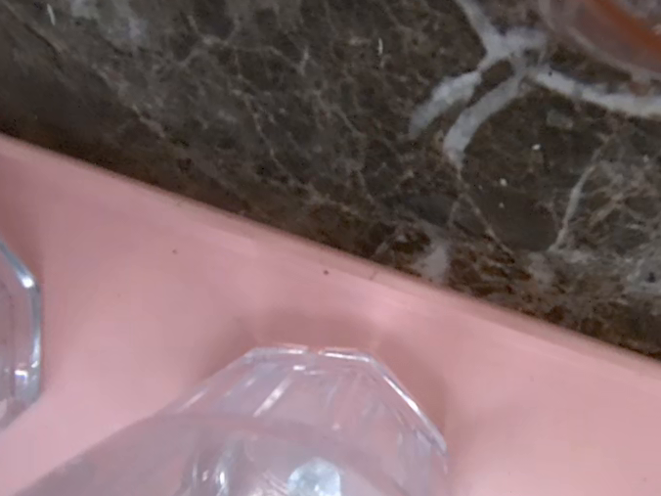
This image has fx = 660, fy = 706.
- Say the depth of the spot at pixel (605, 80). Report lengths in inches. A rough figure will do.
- 5 inches
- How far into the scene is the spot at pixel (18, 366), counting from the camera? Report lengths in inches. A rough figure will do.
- 7 inches
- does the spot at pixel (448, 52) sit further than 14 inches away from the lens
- no
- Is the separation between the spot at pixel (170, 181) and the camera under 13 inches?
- yes
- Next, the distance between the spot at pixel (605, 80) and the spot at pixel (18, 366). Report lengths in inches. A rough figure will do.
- 6 inches
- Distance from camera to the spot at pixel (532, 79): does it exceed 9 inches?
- no
